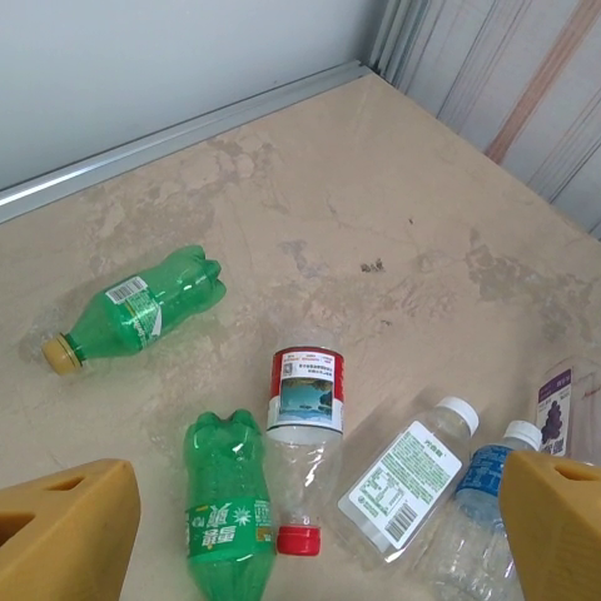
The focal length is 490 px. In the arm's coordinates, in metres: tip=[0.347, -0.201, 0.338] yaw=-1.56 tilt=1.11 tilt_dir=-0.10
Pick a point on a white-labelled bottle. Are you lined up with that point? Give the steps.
White-labelled bottle: at (401, 482)
Going straight down, the gripper lands: below the image
Offset right in the image: about 0.132 m
Offset up in the image: about 0.086 m
Image right, in the arm's axes = (cos(yaw), sin(yaw)) = (cos(-1.56), sin(-1.56)) = (0.011, -1.000)
Image up, in the arm's axes = (-sin(yaw), cos(yaw)) = (1.000, 0.011)
Move = offset right * image right + offset up * image up = 0.132 * (0.011, -1.000) + 0.086 * (1.000, 0.011) = (0.087, -0.131) m
Target = tip + move = (0.347, -0.201) + (0.087, -0.131) = (0.434, -0.332) m
Distance to move = sqrt(0.087^2 + (-0.131)^2) = 0.157 m
Lined up (within 0.02 m)? 0.157 >= 0.02, so no
